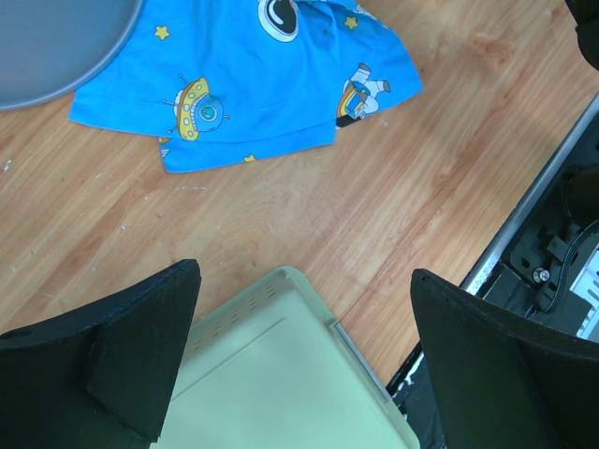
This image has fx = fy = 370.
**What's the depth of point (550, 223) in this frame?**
about 34.1 cm

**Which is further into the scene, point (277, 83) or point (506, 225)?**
point (506, 225)

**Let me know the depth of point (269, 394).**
about 21.8 cm

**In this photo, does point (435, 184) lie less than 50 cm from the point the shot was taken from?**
yep

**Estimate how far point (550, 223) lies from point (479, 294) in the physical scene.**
about 9.7 cm

